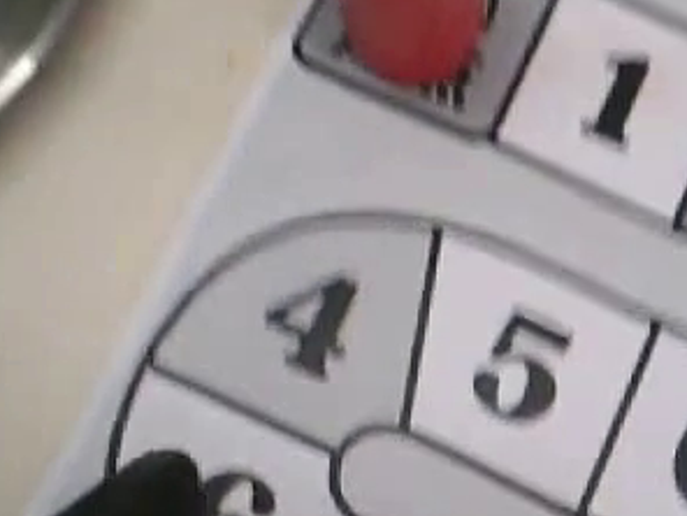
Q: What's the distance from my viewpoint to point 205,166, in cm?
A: 27.4 cm, roughly.
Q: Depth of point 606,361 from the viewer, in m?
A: It's 0.253 m away.
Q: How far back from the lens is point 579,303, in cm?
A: Point 579,303 sits about 25.7 cm away.
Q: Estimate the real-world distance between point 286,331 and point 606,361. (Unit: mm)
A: That's roughly 73 mm.
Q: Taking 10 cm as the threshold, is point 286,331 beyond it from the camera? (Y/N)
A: Y.
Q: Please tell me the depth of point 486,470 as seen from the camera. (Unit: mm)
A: About 250 mm from the camera.
